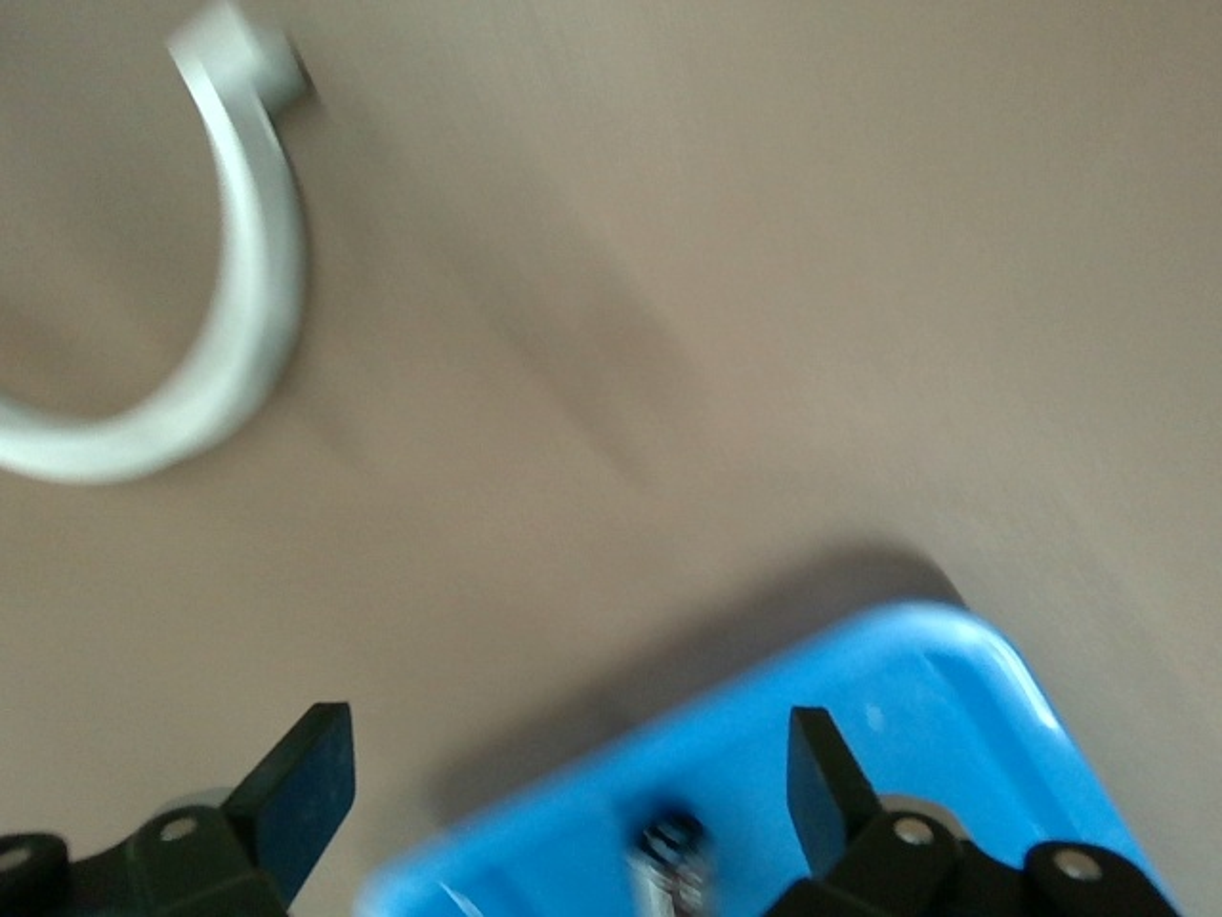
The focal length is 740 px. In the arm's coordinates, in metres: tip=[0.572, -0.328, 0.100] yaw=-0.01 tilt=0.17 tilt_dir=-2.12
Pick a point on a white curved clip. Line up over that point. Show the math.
White curved clip: pixel (239, 67)
Going straight down, the gripper lands at: (613, 572)
Error right in the picture ≈ -0.102 m
Error up in the picture ≈ 0.163 m
Picture right, in the arm's axes = (cos(yaw), sin(yaw)) = (cos(-0.01), sin(-0.01)) = (1.000, -0.010)
Picture up, in the arm's axes = (-sin(yaw), cos(yaw)) = (0.010, 1.000)
Move = error right × picture right + error up × picture up = -0.102 × (1.000, -0.010) + 0.163 × (0.010, 1.000) = (-0.100, 0.164) m
Goal = tip + move = (0.572, -0.328) + (-0.100, 0.164) = (0.472, -0.164) m
Distance to move = √((-0.100)² + 0.164²) = 0.192 m
Lined up before the move (within 0.02 m)? 0.192 ≥ 0.02, so no
